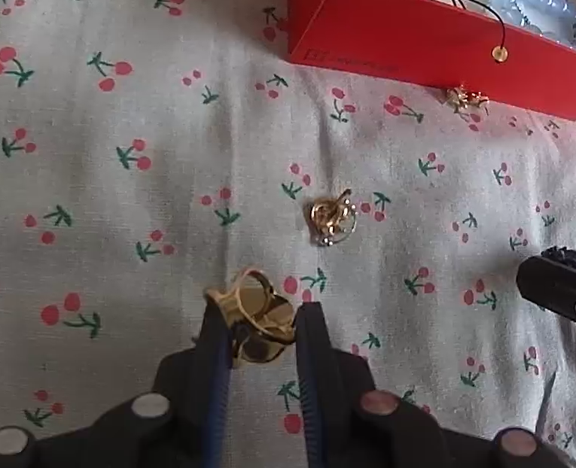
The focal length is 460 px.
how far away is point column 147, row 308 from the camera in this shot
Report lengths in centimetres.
Depth: 13.6 centimetres.
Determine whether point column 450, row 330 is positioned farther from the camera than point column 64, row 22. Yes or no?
Yes
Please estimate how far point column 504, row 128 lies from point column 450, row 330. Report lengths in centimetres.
The distance is about 10.1 centimetres.
